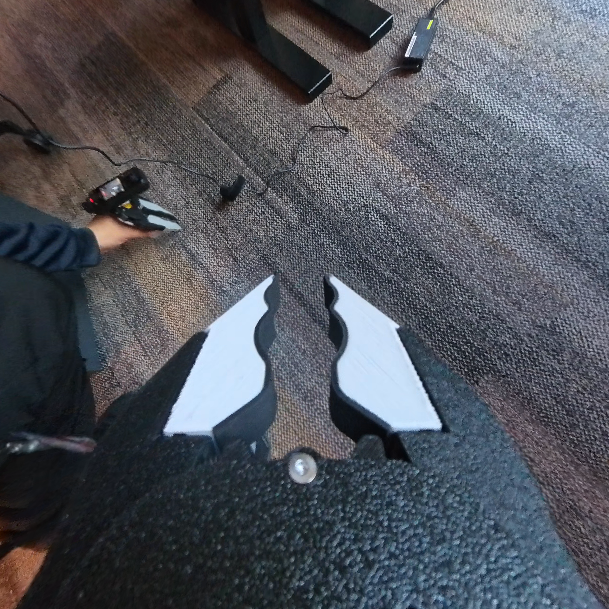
The distance separating the plug @ [232, 189] and the carpet @ [428, 230] is roughly 45.3 centimeters.
Of the point at [24, 429] and the plug @ [232, 189], nearest the camera position is the point at [24, 429].
The Euclidean distance from the black power adapter @ [420, 39] to the point at [519, 420] measures 83.1 centimeters.
The difference in camera distance, the point at [81, 124] minus the carpet @ [428, 230], is 27.2 centimeters.
Of the black power adapter @ [420, 39] and the point at [540, 226], the one with the larger depth is the black power adapter @ [420, 39].
